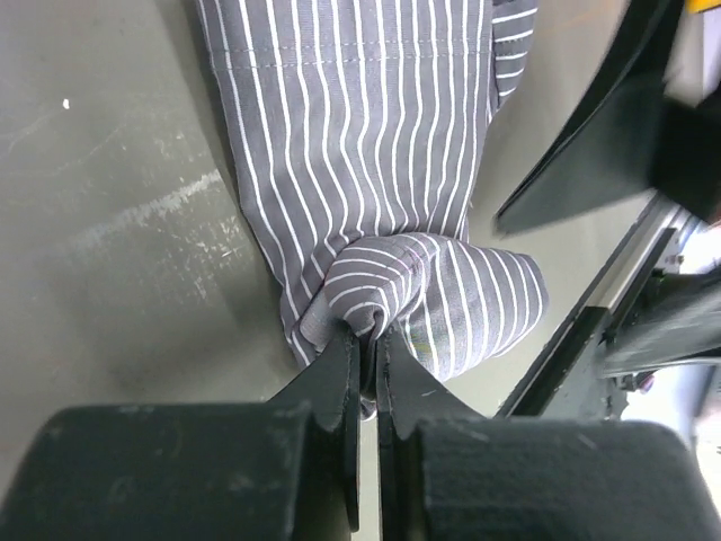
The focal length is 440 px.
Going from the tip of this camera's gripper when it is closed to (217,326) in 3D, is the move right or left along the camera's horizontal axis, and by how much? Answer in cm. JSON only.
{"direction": "left", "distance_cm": 4.6}

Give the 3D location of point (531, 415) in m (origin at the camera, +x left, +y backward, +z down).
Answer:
(-0.013, -0.033, 0.011)

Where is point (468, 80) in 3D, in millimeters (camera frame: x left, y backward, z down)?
(-35, -153, -66)

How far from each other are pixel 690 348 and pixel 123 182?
0.184 m

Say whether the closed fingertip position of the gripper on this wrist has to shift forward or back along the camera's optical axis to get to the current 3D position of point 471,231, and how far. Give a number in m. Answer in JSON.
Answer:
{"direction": "forward", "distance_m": 0.068}

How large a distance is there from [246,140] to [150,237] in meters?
0.038

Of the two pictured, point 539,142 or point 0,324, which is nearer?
point 0,324

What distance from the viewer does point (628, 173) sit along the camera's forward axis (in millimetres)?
210

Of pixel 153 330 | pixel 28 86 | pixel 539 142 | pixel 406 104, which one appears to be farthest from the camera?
pixel 539 142

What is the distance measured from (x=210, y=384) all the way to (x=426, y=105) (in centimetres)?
11.4

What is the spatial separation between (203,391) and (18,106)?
0.085m

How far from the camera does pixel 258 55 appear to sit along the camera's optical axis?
11.9cm

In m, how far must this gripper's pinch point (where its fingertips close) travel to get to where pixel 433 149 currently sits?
0.066

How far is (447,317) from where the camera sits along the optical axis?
151 mm

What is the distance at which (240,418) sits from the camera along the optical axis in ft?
0.111

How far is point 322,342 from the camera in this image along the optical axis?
0.446 ft

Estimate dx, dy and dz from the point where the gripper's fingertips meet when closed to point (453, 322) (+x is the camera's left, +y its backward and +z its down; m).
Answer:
(-0.029, -0.002, -0.001)

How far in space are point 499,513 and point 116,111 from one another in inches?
4.74

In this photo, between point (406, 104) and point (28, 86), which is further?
point (406, 104)

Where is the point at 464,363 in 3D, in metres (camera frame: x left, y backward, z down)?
(-0.036, -0.159, 0.033)

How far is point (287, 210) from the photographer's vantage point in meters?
0.135

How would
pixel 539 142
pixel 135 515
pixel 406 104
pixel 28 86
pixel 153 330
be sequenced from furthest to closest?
pixel 539 142
pixel 406 104
pixel 153 330
pixel 28 86
pixel 135 515

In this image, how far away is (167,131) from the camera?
0.117m

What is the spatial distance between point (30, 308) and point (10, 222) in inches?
0.78

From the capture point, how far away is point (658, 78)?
18.2 centimetres

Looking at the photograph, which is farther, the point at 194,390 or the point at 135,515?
the point at 194,390

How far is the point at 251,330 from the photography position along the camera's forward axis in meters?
0.141
